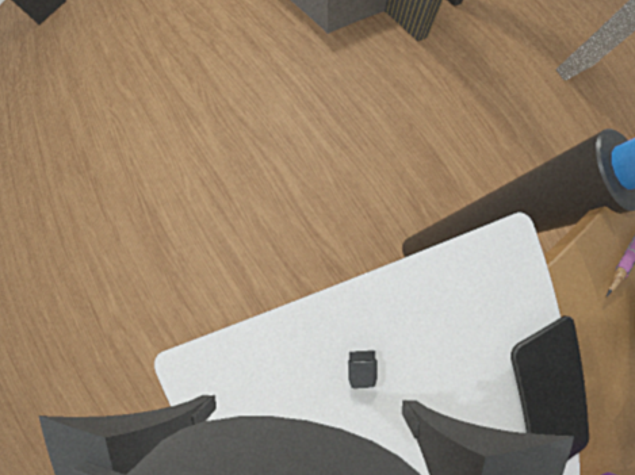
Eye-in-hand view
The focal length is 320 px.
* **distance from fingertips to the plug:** 0.087m
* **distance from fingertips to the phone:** 0.227m
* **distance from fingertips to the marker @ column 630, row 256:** 0.334m
